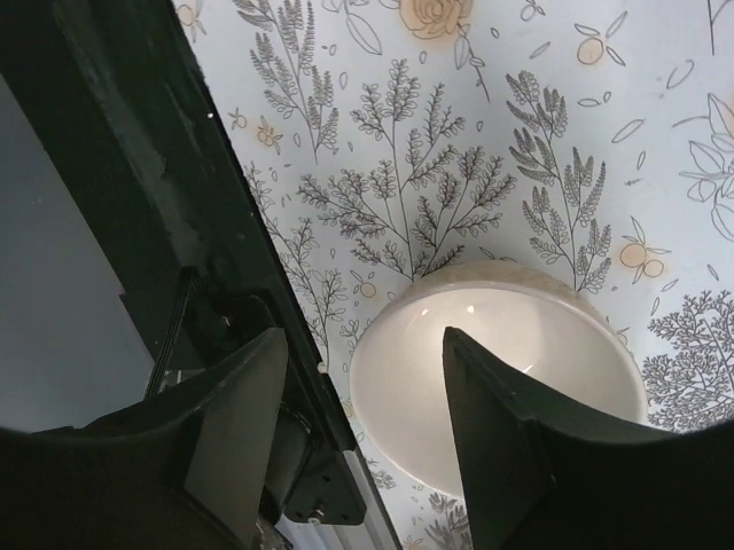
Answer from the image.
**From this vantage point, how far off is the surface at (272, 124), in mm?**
221mm.

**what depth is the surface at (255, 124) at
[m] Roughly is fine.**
0.22m.

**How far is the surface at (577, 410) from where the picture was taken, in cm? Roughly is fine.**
8cm.

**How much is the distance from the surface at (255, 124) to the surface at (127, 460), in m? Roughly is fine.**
0.20m.

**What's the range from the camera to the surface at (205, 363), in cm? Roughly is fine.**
31cm.

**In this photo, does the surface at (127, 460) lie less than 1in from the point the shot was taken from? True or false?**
False.

